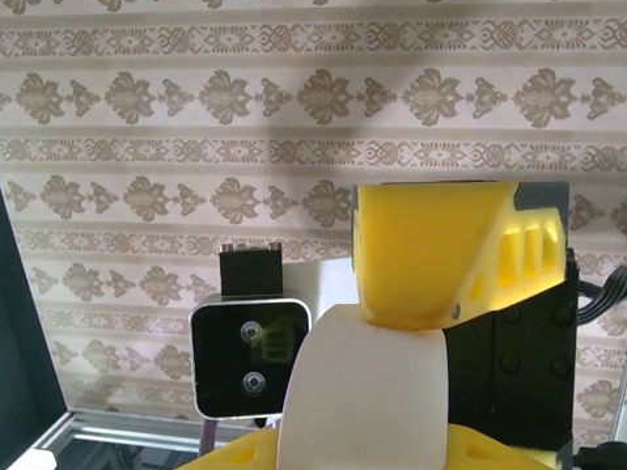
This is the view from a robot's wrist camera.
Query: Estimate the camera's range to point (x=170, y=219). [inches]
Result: 30.7 inches.
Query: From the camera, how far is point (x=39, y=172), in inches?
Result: 31.7 inches.
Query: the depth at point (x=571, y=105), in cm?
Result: 60.1 centimeters.
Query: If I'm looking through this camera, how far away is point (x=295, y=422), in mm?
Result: 77 millimeters.
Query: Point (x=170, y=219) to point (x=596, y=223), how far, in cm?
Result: 59.4 centimeters.
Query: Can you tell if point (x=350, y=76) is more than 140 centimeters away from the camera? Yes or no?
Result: No.
